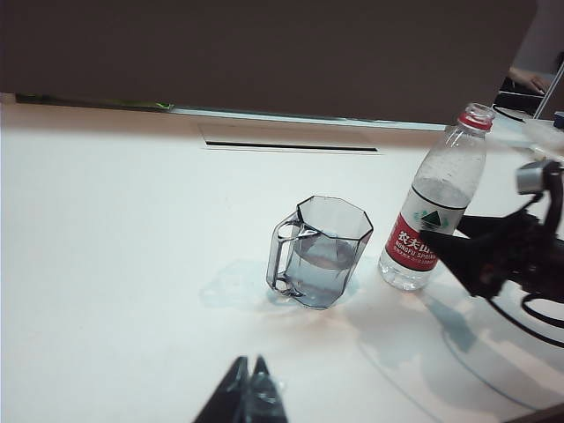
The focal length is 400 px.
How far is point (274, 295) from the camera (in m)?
0.446
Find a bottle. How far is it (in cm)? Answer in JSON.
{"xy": [449, 174], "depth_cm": 41.2}
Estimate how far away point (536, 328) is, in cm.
48.7
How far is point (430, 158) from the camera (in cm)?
42.7
